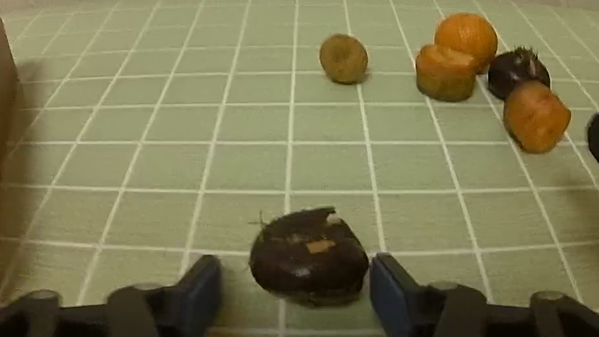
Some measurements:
Operator: How wide is the dark brown fruit seen at <308, 257>, for grasping purposes, in cm? Tell me briefly.
Robot: roughly 3.7cm
Operator: The dark brown fruit seen at <308, 257> — depth, in cm? Answer in a sentence.
Robot: The depth is 14.6cm.
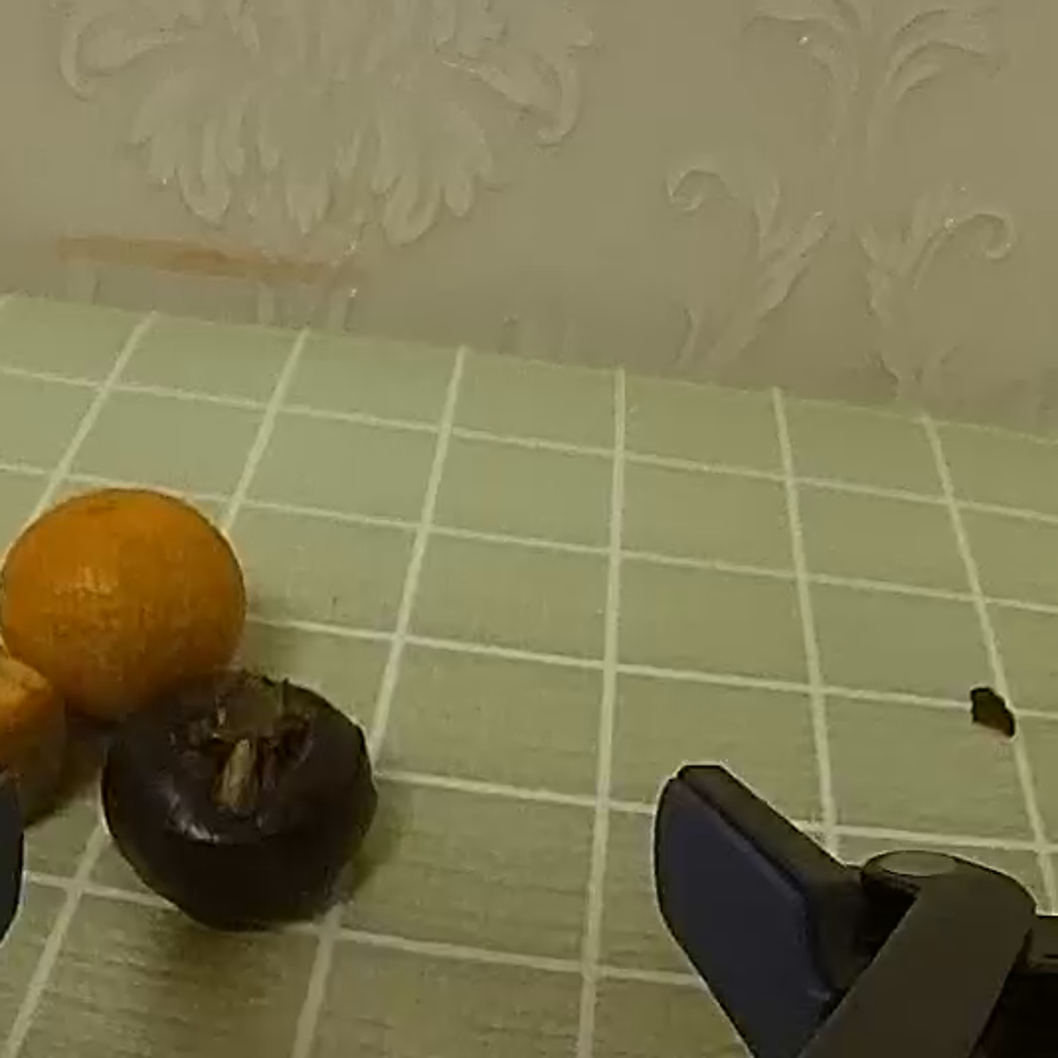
Operator: How wide is the dark round fruit seen at <236, 788>, for grasping purposes, in cm? Tell me briefly.
Robot: roughly 3.9cm
Operator: The orange fruit seen at <125, 602> — depth, in cm? Answer in a sentence.
Robot: The depth is 22.5cm.
